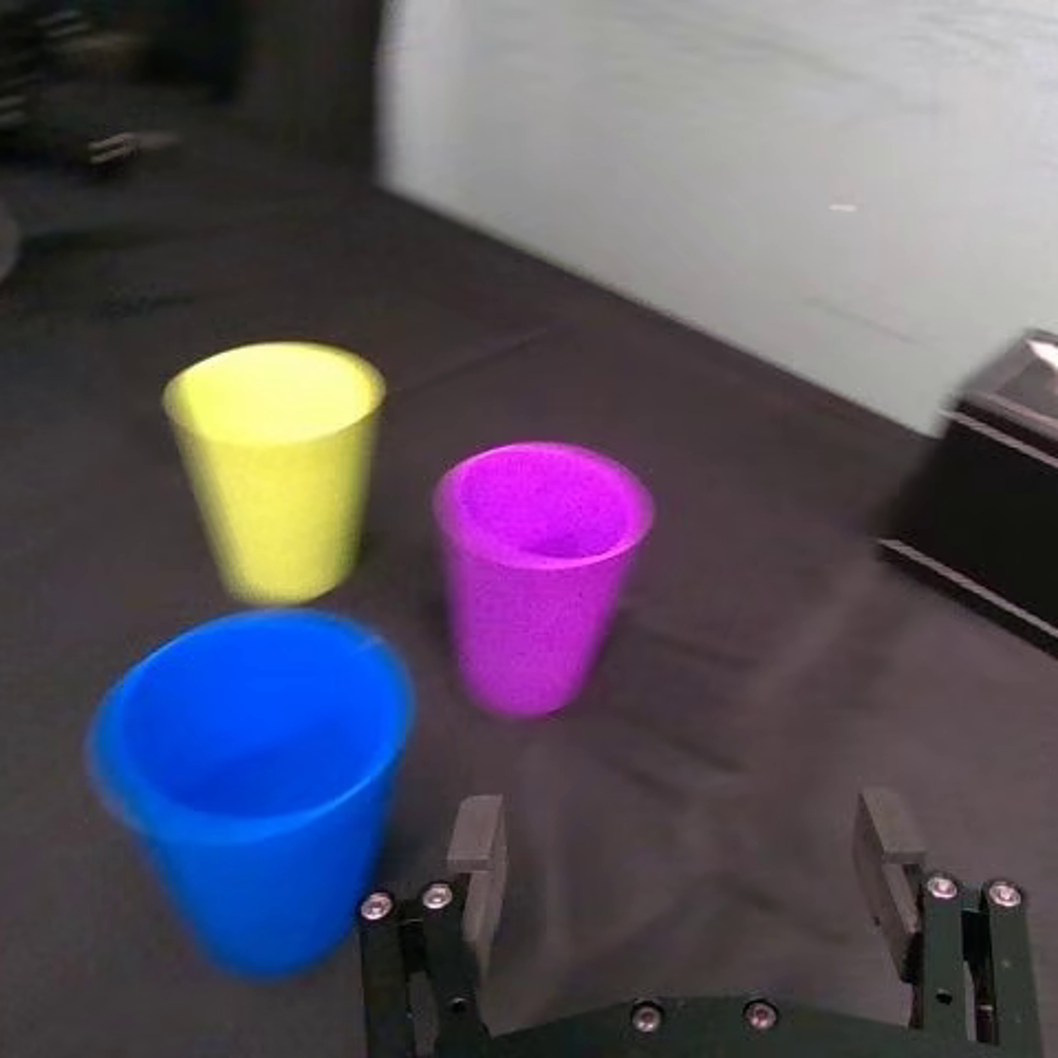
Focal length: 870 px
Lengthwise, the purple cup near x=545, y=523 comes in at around 9.5 centimetres.
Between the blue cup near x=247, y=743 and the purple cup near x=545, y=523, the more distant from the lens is the purple cup.
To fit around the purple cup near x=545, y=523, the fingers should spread 5.8 centimetres.
